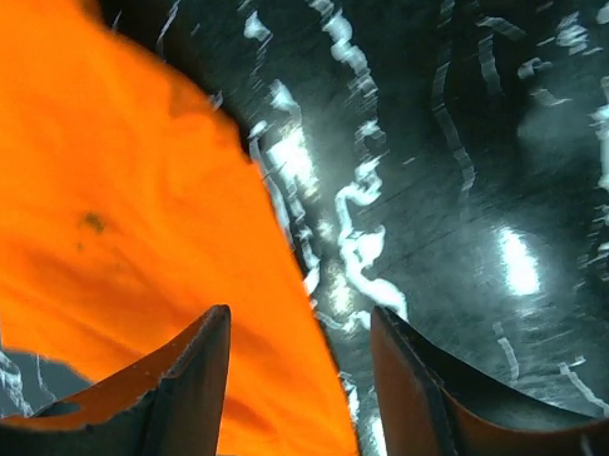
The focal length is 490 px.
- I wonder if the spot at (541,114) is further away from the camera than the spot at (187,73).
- no
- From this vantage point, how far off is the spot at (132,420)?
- It's roughly 6.9 centimeters from the lens.
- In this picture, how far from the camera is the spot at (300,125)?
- Roughly 24.4 centimeters from the viewpoint.
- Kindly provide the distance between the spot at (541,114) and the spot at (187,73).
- ~16.9 centimeters
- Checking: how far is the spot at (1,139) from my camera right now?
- About 26.0 centimeters from the camera.
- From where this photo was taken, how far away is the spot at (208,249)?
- Maybe 27.6 centimeters.
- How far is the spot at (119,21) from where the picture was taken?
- Looks like 25.5 centimeters.
